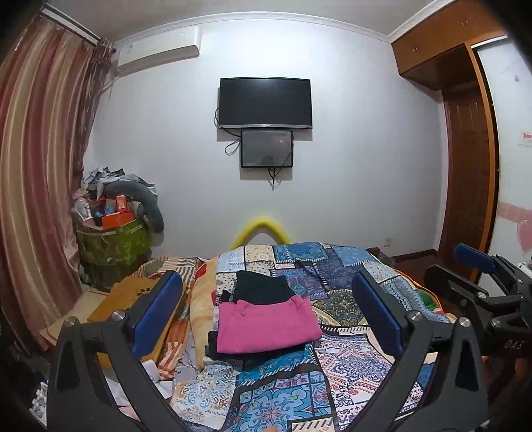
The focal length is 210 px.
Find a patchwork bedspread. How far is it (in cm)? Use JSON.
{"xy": [332, 372], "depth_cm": 28.9}
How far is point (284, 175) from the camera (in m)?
1.627
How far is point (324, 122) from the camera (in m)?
1.547
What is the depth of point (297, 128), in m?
1.543
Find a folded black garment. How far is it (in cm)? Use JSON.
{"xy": [263, 287], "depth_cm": 64.0}
